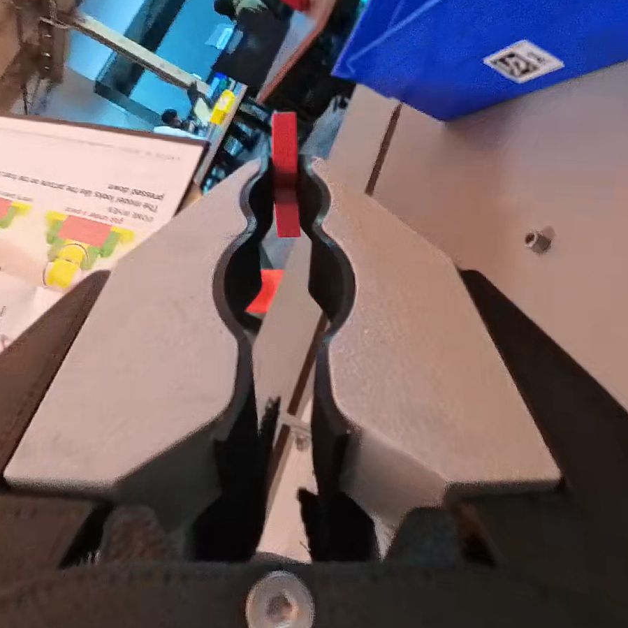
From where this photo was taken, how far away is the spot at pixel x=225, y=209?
0.107 m
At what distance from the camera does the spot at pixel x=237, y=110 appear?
4.626 m
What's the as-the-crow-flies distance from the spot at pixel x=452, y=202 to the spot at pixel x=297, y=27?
2.427 m
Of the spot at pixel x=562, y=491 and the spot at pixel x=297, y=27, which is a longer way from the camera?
the spot at pixel x=297, y=27
